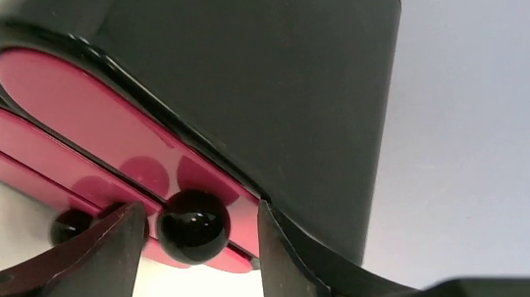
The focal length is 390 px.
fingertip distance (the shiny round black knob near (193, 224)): 0.7 cm
